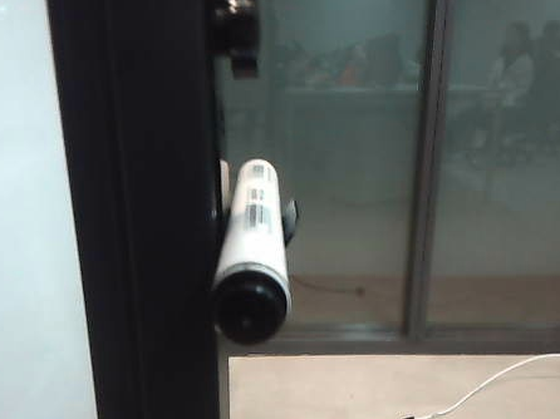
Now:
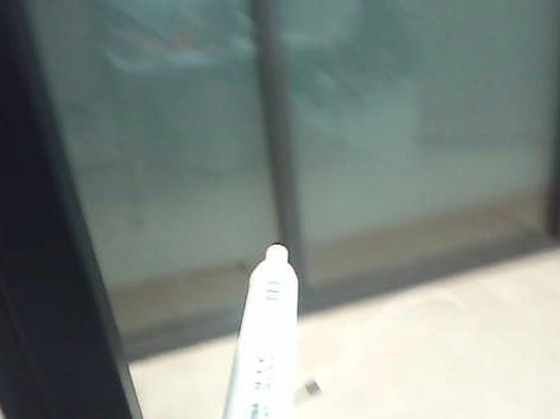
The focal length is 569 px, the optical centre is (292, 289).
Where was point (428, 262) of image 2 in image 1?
out of view
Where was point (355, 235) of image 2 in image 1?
[489, 275]
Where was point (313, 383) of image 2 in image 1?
[410, 418]
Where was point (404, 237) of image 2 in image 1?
[544, 290]
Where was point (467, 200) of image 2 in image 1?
out of view
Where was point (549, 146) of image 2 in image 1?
out of view
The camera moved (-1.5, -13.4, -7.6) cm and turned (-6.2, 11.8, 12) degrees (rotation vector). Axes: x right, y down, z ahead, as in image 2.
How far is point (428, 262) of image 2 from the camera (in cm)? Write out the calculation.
Same point in image 1: out of view, so can't triangulate
Depth by eye ≈ 196.4 cm
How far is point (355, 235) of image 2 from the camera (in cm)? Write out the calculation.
Same point in image 1: (489, 275)
Lens distortion: small
Without the rotation = (489, 275) rotated by (6.2, -11.8, -12) degrees = (354, 188)
Shift in y = 188 - 235 = -47 px
Pixels from centre = 188 - 289 = -101 px
Depth = (focal length * move down - pixels from centre * move ahead) / shift = (569 * (-13.4) - (-101) * (-7.6)) / (-47) = (-7624.6 - 767.6) / (-47) = -8392.2 / (-47) = 178.6 cm
